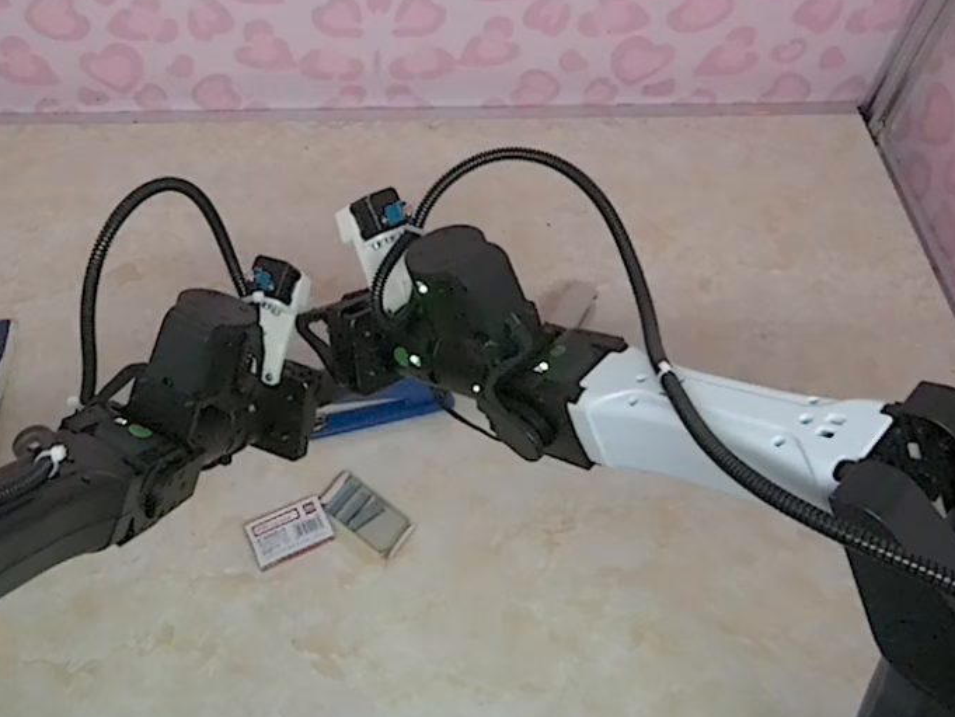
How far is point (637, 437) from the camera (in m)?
0.616
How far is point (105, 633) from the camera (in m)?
0.860
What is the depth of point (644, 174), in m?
1.188
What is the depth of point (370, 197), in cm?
77.6
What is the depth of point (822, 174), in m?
1.198
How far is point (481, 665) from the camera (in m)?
0.846
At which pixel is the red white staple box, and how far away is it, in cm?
(278, 536), 89.9 cm
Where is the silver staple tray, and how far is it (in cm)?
(348, 497), 92.7 cm
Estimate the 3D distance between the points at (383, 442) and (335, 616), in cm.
16.2
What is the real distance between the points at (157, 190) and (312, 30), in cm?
51.0
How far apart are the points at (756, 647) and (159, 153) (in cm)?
76.7
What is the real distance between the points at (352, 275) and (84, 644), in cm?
43.4
